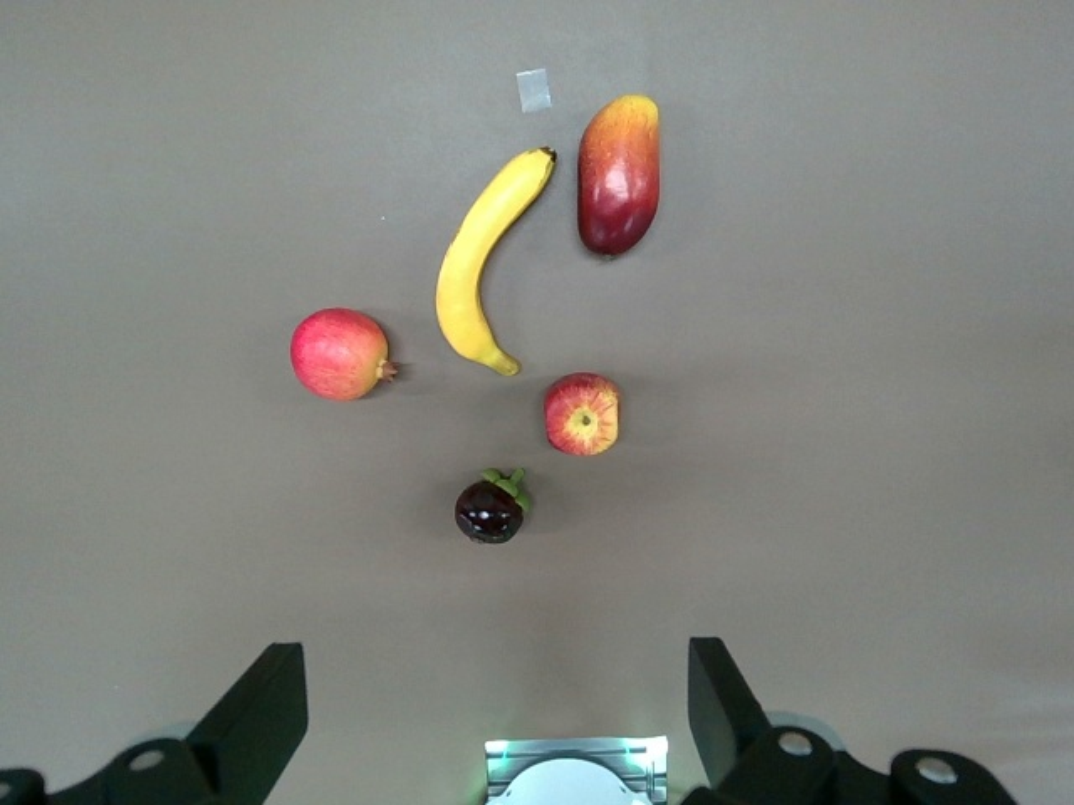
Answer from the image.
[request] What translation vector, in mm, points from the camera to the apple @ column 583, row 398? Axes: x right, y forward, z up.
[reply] 33, 533, 9
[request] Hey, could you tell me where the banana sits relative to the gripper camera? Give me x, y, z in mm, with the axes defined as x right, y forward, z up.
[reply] -14, 507, 182
